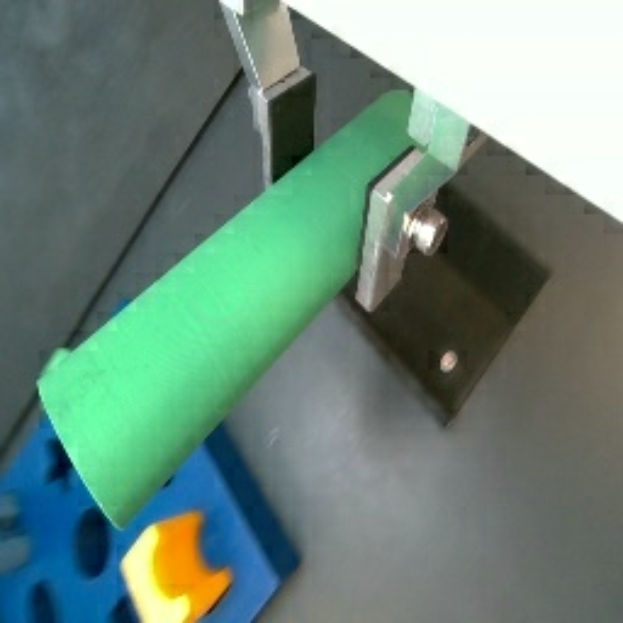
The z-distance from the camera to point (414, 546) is 28.1 centimetres.
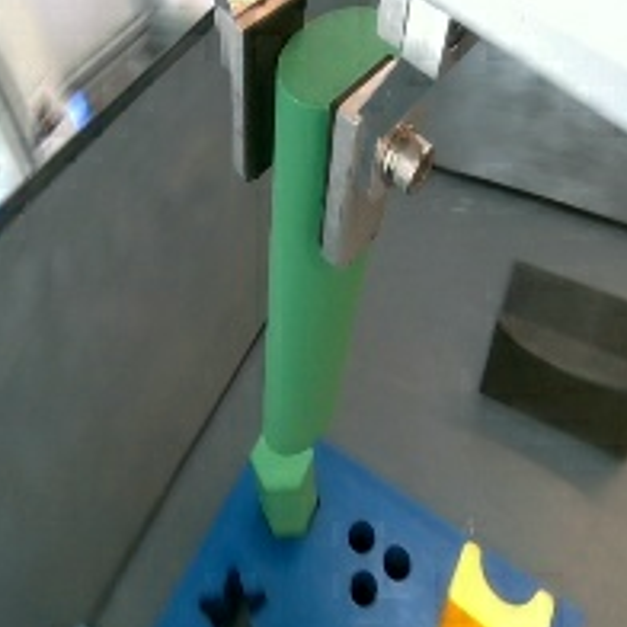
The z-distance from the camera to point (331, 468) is 38.1 centimetres.
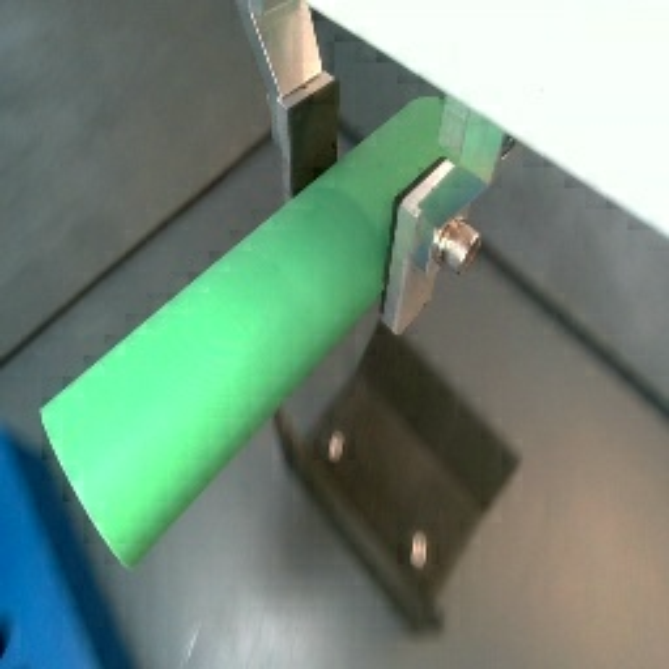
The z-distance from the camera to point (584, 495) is 28.8 centimetres.
